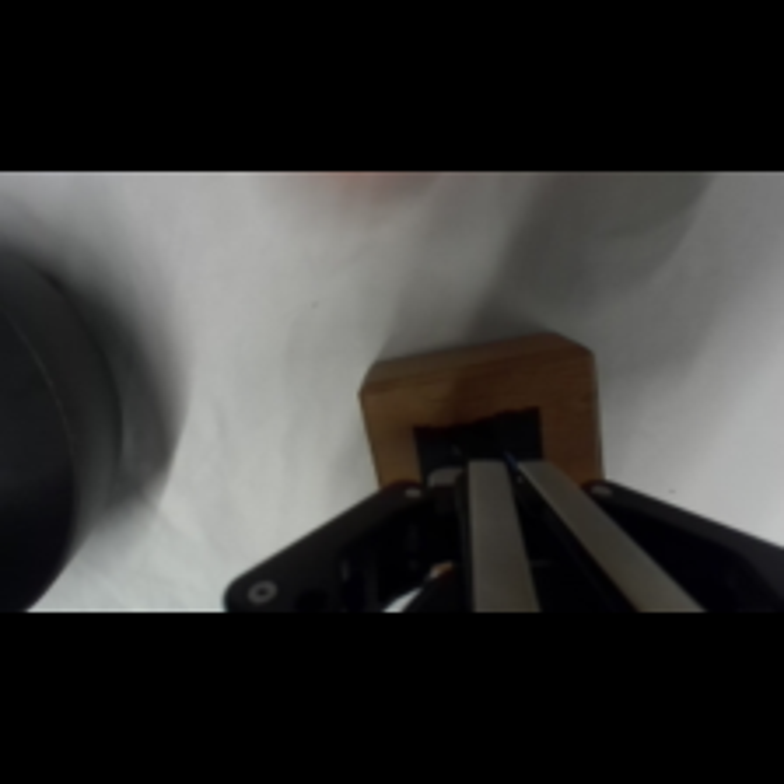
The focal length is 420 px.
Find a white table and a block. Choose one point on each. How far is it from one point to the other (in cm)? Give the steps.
White table: pixel (316, 281), depth ≈ 17.7 cm
Block: pixel (481, 393), depth ≈ 14.4 cm
Difference in the image plane ≈ 7.8 cm
Depth difference = 17.7 - 14.4 = 3.3 cm
Distance = √(difference in the image plane² + depth difference²) = √(7.8² + 3.3²) = 8.5 cm
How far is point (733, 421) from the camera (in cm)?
18.6
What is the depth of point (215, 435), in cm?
19.8
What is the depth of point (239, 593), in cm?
7.9
